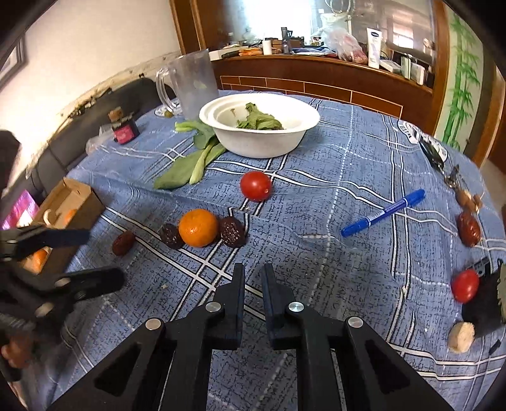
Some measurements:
For a two-finger grasp, how wide is the tomato at (255,183)? Tell me briefly.
Answer: Maybe 1.2 inches.
how far between the tomato at (255,183) and the white bowl at (296,114)
Tell me briefly.
Answer: I get 5.4 inches.
Given the white bowl and the tomato at (255,183), return the one closer to the camera. Tell me briefly.
Answer: The closer one is the tomato.
Please tell me the depth of the blue pen as seen from the camera. Tell me briefly.
Answer: It's about 6.0 inches away.
